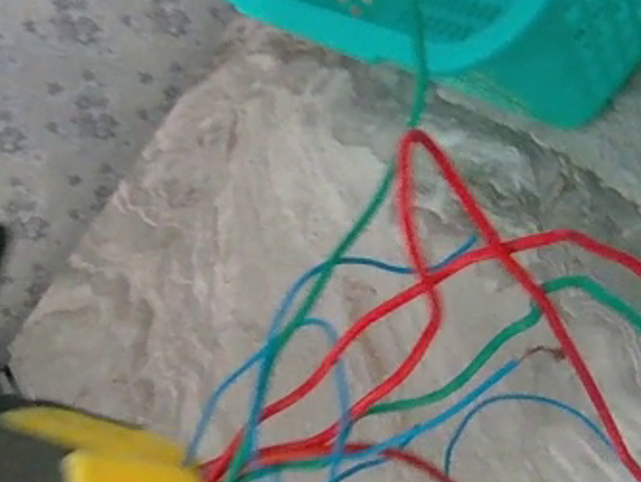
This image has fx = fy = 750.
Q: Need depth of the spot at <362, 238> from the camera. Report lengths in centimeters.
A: 43.3 centimeters
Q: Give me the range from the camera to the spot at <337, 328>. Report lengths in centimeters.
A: 40.9 centimeters
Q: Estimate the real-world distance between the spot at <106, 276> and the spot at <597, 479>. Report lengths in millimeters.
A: 414 millimeters
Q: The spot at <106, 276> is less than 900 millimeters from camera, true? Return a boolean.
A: True
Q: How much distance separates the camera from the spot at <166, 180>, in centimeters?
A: 60.6 centimeters
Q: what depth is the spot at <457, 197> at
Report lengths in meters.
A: 0.402 meters
